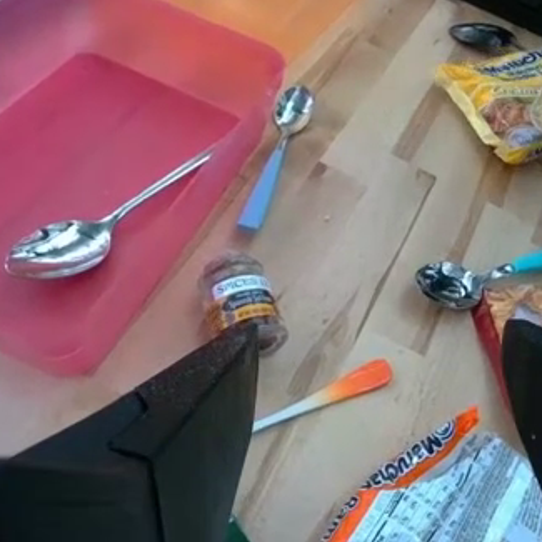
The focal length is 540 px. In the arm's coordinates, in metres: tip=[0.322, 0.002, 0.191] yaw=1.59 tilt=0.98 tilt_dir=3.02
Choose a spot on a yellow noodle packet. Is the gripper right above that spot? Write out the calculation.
Yellow noodle packet: at (534, 110)
Where the gripper would land: (267, 515)
Offset right in the image ~ 0.201 m
Offset up in the image ~ 0.316 m
Image right, in the arm's axes = (cos(yaw), sin(yaw)) = (cos(1.59), sin(1.59)) = (-0.019, 1.000)
Image up, in the arm's axes = (-sin(yaw), cos(yaw)) = (-1.000, -0.019)
Move = offset right * image right + offset up * image up = 0.201 * (-0.019, 1.000) + 0.316 * (-1.000, -0.019) = (-0.320, 0.195) m
New position = tip + move = (0.322, 0.002) + (-0.320, 0.195) = (0.002, 0.197) m
Length of the move = sqrt((-0.320)**2 + 0.195**2) = 0.375 m
Lined up (within 0.02 m)? 0.375 >= 0.02, so no
